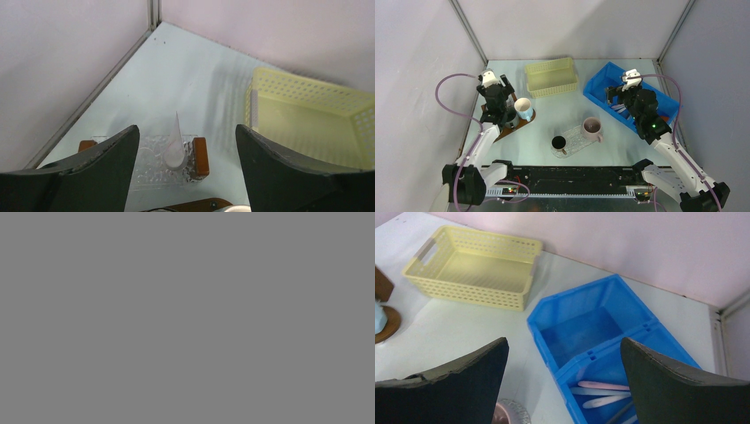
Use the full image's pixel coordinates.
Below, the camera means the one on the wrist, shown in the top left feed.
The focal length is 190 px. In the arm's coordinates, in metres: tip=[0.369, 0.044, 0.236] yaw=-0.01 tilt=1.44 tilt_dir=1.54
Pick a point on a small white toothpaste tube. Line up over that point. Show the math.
Small white toothpaste tube: at (177, 148)
Spot straight below the gripper: (174, 176)
Error right in the image ≈ -0.002 m
Error up in the image ≈ 0.015 m
Image right, in the arm's axes = (cos(yaw), sin(yaw)) = (cos(-0.01), sin(-0.01)) = (1.000, -0.010)
Image up, in the arm's axes = (-sin(yaw), cos(yaw)) = (0.010, 1.000)
Move = error right × image right + error up × image up = -0.002 × (1.000, -0.010) + 0.015 × (0.010, 1.000) = (-0.002, 0.015) m
New position = tip + move = (0.369, 0.044) + (-0.002, 0.015) = (0.367, 0.059) m
Length of the move = √((-0.002)² + 0.015²) = 0.015 m
Lined up before moving (within 0.02 m)? 0.015 < 0.02, so yes
